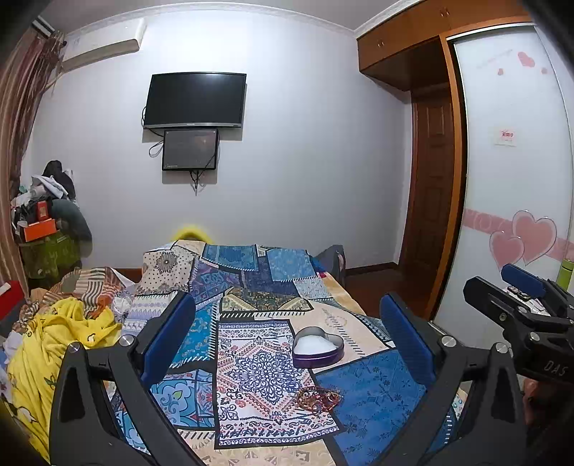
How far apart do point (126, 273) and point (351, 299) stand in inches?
42.63

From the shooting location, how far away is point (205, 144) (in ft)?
4.479

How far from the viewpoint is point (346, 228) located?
1.997m

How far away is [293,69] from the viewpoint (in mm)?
1460

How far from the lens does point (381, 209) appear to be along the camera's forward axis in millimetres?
2085

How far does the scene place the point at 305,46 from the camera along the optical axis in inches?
55.98

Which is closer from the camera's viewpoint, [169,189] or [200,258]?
[200,258]

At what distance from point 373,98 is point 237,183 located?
1.548 m

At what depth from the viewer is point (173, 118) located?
4.060 feet

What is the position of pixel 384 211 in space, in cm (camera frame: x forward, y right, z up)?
(210.6, 100.1, 22.0)

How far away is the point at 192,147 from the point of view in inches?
52.74

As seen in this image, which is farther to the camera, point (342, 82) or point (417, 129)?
point (417, 129)

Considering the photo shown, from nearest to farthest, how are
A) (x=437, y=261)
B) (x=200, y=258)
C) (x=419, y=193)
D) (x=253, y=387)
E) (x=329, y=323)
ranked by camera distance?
(x=253, y=387)
(x=329, y=323)
(x=200, y=258)
(x=437, y=261)
(x=419, y=193)

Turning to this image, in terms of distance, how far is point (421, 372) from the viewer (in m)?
0.063

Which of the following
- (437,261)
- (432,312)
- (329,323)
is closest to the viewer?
(329,323)

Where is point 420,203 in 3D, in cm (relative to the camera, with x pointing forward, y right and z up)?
(190.6, 133.9, 29.6)

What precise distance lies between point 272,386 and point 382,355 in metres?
0.215

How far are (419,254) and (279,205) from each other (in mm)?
1484

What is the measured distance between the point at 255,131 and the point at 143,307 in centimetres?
139.5

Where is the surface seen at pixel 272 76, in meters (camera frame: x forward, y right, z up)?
(1.434, -0.115, 1.247)

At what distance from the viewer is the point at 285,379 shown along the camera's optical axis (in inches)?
12.86

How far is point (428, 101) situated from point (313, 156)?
4.613 feet

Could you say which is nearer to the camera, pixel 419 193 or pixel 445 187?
pixel 445 187
